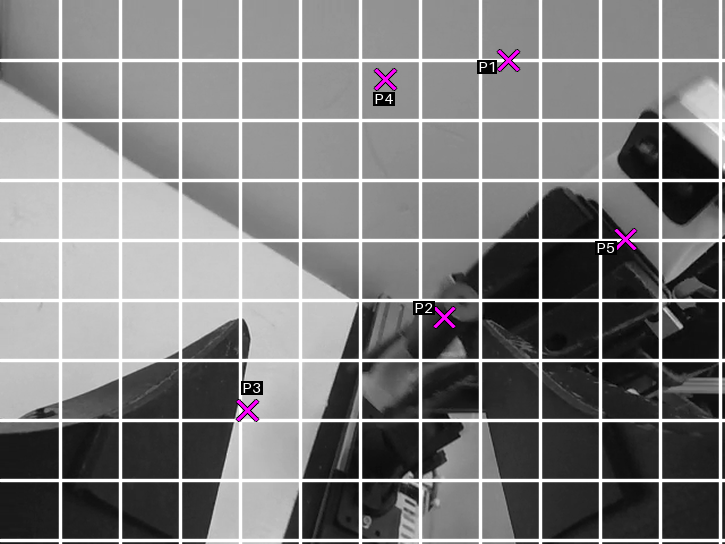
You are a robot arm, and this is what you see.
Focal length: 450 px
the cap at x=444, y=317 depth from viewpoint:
15 cm.
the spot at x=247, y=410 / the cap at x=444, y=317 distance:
44 cm.
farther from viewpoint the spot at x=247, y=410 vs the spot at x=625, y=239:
The spot at x=247, y=410.
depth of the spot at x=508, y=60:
55 cm.
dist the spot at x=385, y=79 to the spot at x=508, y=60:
16 cm.
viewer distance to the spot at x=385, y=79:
59 cm.
